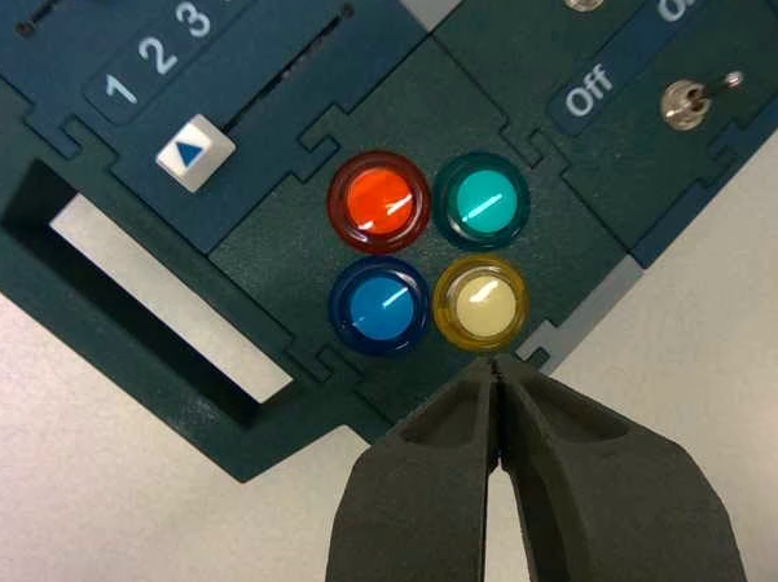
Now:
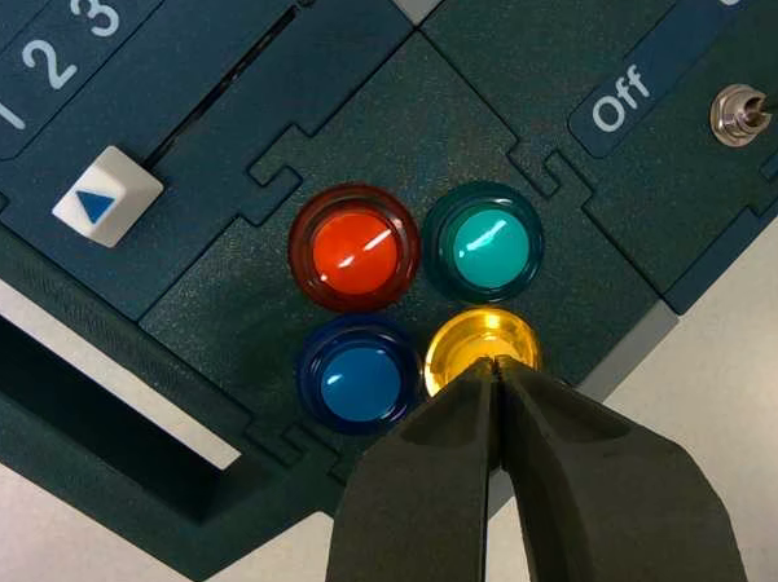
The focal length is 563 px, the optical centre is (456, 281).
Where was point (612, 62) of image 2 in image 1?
[582, 62]
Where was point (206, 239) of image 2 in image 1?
[264, 191]
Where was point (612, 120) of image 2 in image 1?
[583, 107]
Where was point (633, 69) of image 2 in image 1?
[598, 67]
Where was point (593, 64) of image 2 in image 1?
[566, 63]
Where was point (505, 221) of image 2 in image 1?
[498, 184]
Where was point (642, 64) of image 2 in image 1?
[605, 63]
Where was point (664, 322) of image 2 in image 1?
[632, 274]
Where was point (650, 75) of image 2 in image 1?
[612, 72]
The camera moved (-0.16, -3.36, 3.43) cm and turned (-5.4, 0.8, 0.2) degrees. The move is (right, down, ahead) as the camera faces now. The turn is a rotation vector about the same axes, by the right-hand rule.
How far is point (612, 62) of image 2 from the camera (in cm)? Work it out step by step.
Same point in image 1: (582, 62)
Lens distortion: small
Without the rotation = (582, 62) rotated by (5.4, -0.8, -0.2) degrees = (578, -1)
Parallax in y = -1 − 62 = -63 px
Pixels from centre = -1 − 281 = -282 px
Depth = (focal length × move down − pixels from centre × move ahead) ÷ parallax = (563 × (-3.36) − (-282) × 3.43) ÷ (-63) = (-1891.68 − (-967.26)) ÷ (-63) = -924.42 ÷ (-63) = 14.7 cm
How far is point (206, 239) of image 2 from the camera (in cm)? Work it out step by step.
Same point in image 1: (264, 191)
Lens distortion: small
Without the rotation = (264, 191) rotated by (5.4, -0.8, -0.2) degrees = (251, 136)
Parallax in y = 136 − 239 = -103 px
Pixels from centre = 136 − 281 = -145 px
Depth = (focal length × move down − pixels from centre × move ahead) ÷ parallax = (563 × (-3.36) − (-145) × 3.43) ÷ (-103) = (-1891.68 − (-497.35)) ÷ (-103) = -1394.33 ÷ (-103) = 13.5 cm
